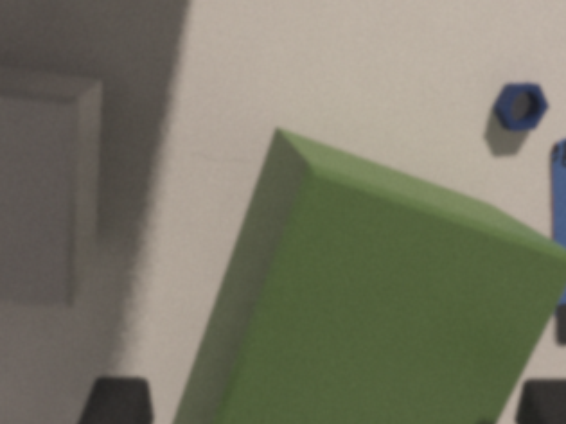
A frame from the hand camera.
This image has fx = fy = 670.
**Compared with the nut near (532, 112), is the block near (353, 365) farther from the camera?**
no

**At what distance from the camera does the spot at (419, 216) appear? In m, please.**
around 0.108 meters

**Estimate depth: the spot at (266, 18). In m, please.**
around 0.135 meters

**the spot at (121, 342) or the spot at (29, 232) nearer to camera**
the spot at (29, 232)

**Compute the norm of the vector from the nut near (532, 112) to the spot at (349, 198). In m, please.**
around 0.063 meters

